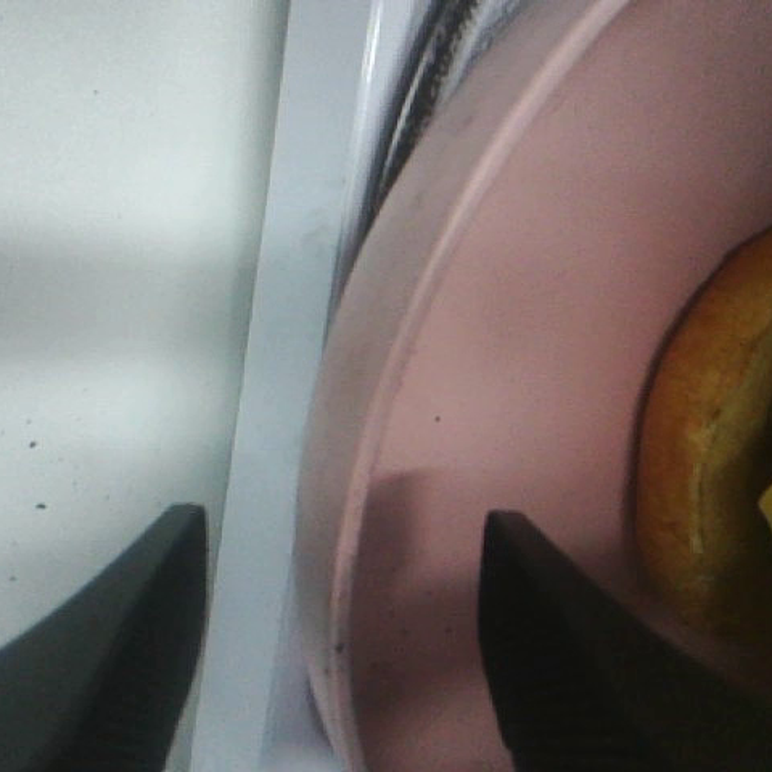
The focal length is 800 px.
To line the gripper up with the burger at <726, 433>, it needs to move 7.4 cm to the right.
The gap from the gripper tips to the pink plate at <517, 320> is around 5.7 cm.
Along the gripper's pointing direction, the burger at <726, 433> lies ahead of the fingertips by 4.0 cm.
